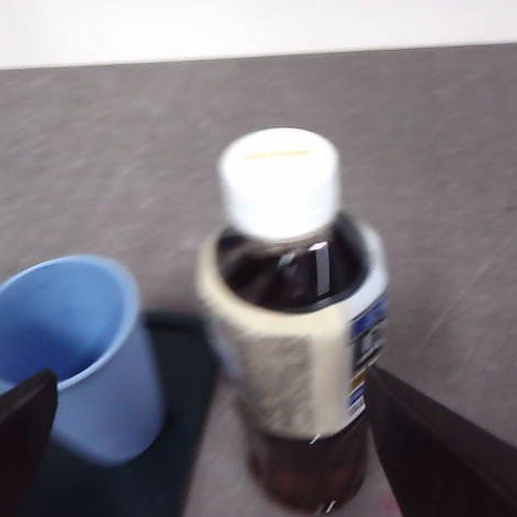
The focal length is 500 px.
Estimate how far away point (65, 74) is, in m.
0.654
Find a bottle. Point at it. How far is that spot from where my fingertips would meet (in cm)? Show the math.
Where the fingertips would meet: pixel (214, 383), depth: about 12.3 cm
Bottle: pixel (293, 279), depth: about 14.4 cm
Forward = object depth - fingertip depth = 14.4 - 12.3 = 2.1 cm
Right of the fingertips: about 2.3 cm
Down from the fingertips: about -2.5 cm
Straight-line distance = sqrt(forward^2 + right^2 + down^2) = sqrt(2.1^2 + 2.3^2 + (-2.5)^2) = 4.0 cm
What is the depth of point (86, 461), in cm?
29.4
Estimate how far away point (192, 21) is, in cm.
60.4
